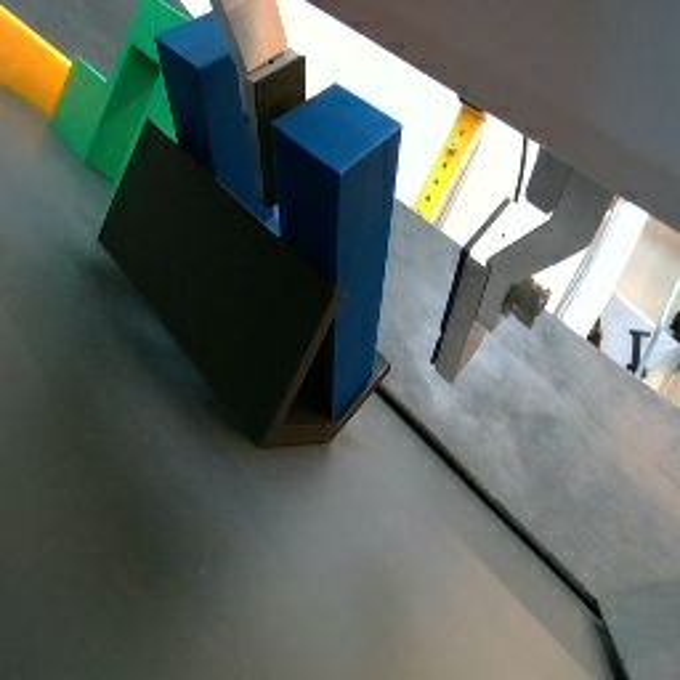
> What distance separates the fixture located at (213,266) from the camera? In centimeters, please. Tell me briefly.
It's 16.2 cm away.
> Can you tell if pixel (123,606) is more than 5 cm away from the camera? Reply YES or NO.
YES.
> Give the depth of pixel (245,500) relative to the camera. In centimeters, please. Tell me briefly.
Depth: 11.5 cm.
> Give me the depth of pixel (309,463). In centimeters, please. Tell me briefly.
Looks like 16.2 cm.
